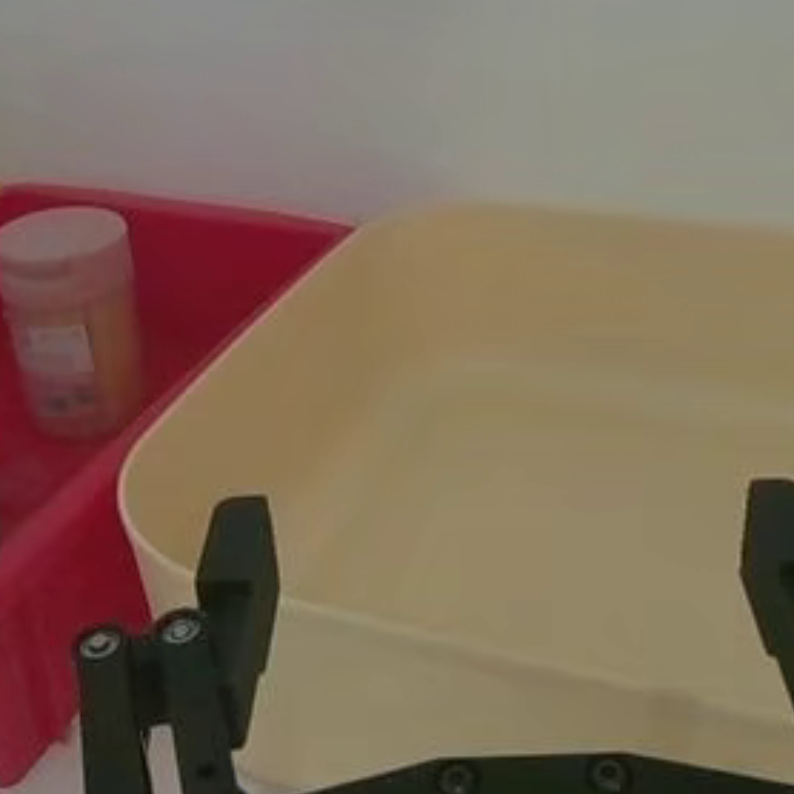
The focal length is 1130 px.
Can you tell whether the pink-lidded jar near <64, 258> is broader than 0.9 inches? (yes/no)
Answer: yes
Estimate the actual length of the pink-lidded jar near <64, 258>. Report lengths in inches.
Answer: 3.6 inches
